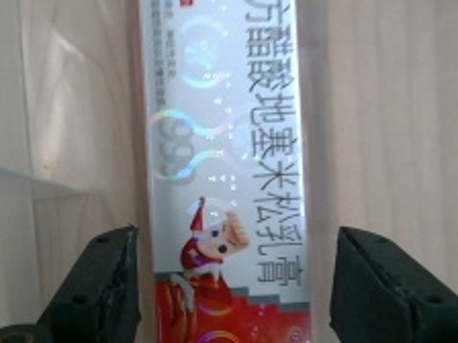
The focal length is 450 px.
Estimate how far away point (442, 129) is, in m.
0.139
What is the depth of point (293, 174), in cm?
10.8
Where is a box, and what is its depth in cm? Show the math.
Position in the image: (217, 33)
Edges: (150, 183), (301, 175)
Apparent span = sqrt((301 - 150)**2 + (183 - 175)**2) = 151 px
True span ~ 3.6 cm
Depth = focal length * true span / apparent span = 450 * 3.6 / 151 = 10.7 cm
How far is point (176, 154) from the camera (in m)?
0.108
